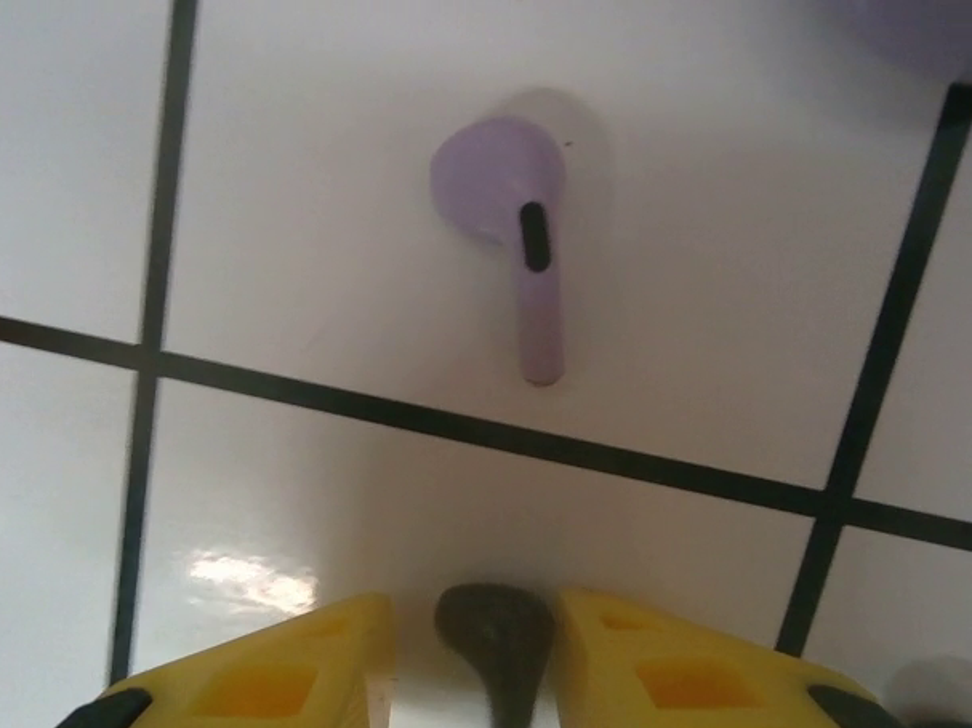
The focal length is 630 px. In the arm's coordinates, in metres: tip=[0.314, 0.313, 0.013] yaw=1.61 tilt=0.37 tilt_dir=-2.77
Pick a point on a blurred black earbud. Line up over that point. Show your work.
Blurred black earbud: pixel (497, 640)
Going straight down, the gripper lands at: (473, 623)
Gap right in the image ≈ 0.004 m
Gap up in the image ≈ -0.001 m
Image right, in the arm's axes = (cos(yaw), sin(yaw)) = (cos(1.61), sin(1.61)) = (-0.039, 0.999)
Image up, in the arm's axes = (-sin(yaw), cos(yaw)) = (-0.999, -0.039)
Move = gap right × image right + gap up × image up = 0.004 × (-0.039, 0.999) + (-0.001) × (-0.999, -0.039) = (0.001, 0.004) m
New position = tip + move = (0.314, 0.313) + (0.001, 0.004) = (0.315, 0.317) m
Length of the move = √(0.001² + 0.004²) = 0.004 m
Lined up already (within 0.02 m)? 0.004 < 0.02, so yes
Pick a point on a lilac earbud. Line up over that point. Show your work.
Lilac earbud: pixel (508, 208)
Going straight down, the gripper lands at: (473, 623)
Gap right in the image ≈ 0.006 m
Gap up in the image ≈ 0.058 m
Image right, in the arm's axes = (cos(yaw), sin(yaw)) = (cos(1.61), sin(1.61)) = (-0.039, 0.999)
Image up, in the arm's axes = (-sin(yaw), cos(yaw)) = (-0.999, -0.039)
Move = gap right × image right + gap up × image up = 0.006 × (-0.039, 0.999) + 0.058 × (-0.999, -0.039) = (-0.058, 0.004) m
New position = tip + move = (0.314, 0.313) + (-0.058, 0.004) = (0.256, 0.317) m
Length of the move = √((-0.058)² + 0.004²) = 0.058 m
Lined up already (within 0.02 m)? 0.058 ≥ 0.02, so no
